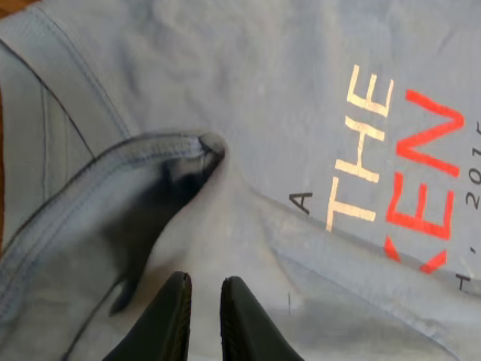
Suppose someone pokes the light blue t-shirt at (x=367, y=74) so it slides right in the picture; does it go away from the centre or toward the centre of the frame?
Away from the centre
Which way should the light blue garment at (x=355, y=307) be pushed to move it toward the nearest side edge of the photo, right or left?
Right
